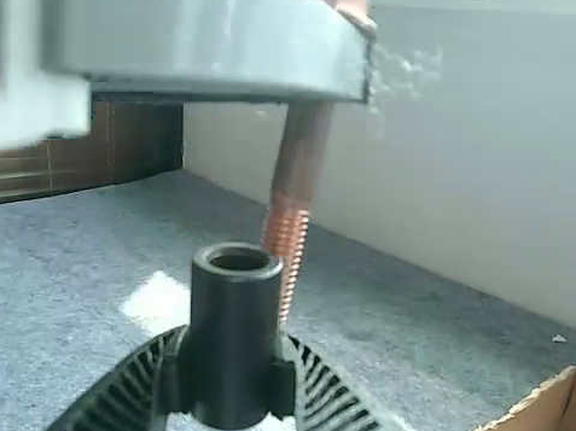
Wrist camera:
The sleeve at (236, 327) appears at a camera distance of 9.9 cm.
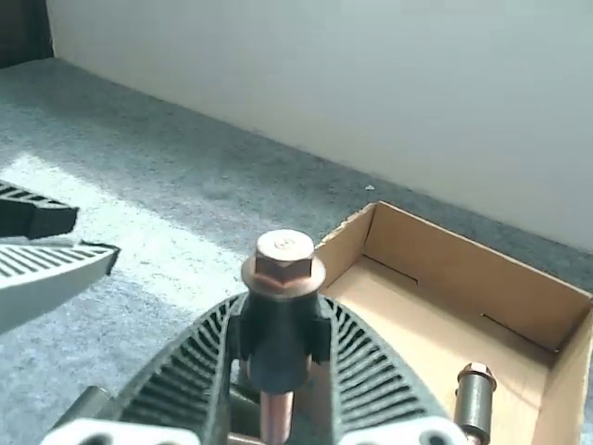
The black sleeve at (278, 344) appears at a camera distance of 11.1 cm.
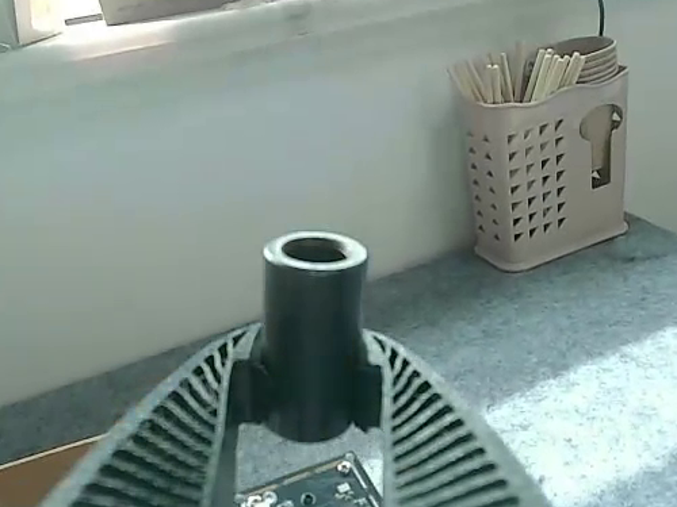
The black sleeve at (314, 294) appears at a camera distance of 10.0 cm.
